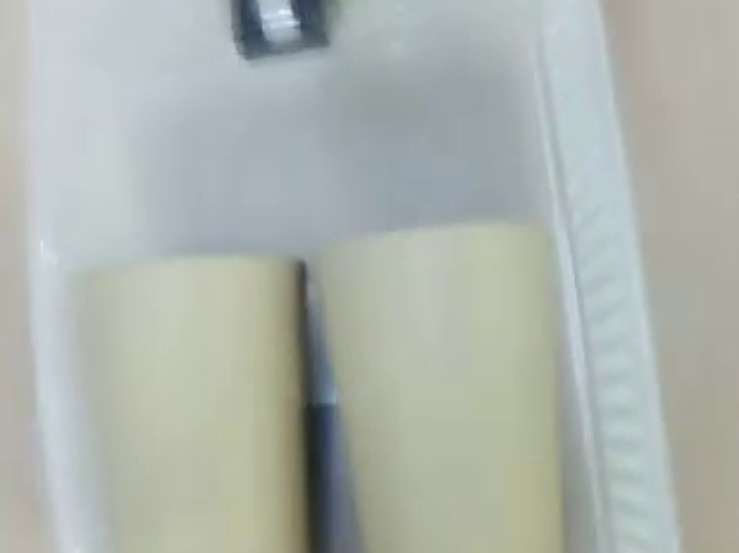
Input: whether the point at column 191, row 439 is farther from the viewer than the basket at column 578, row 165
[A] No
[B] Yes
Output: A
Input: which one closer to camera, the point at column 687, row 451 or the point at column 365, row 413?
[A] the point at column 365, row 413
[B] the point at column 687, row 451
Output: A
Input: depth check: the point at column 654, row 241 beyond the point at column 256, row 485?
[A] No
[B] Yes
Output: B
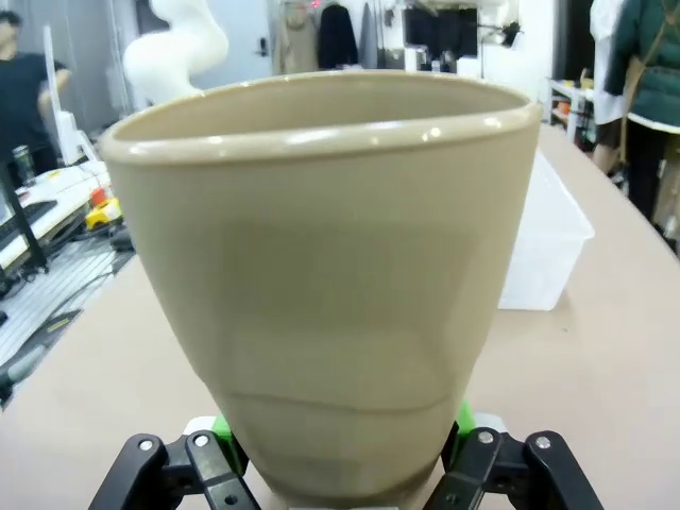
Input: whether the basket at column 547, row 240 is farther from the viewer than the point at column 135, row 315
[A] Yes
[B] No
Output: B
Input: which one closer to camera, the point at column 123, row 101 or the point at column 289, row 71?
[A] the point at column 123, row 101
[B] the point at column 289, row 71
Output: A
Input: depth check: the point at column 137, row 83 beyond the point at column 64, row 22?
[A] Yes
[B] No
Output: B
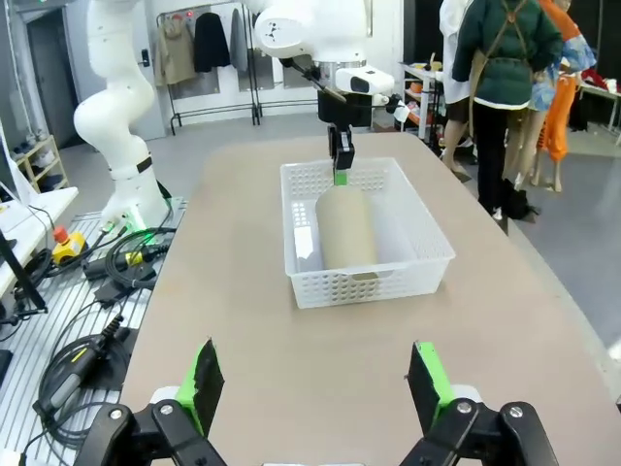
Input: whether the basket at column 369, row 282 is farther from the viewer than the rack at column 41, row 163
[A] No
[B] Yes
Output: A
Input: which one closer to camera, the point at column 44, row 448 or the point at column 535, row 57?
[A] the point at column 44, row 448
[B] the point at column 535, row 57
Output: A
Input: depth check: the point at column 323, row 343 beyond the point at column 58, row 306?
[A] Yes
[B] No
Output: B
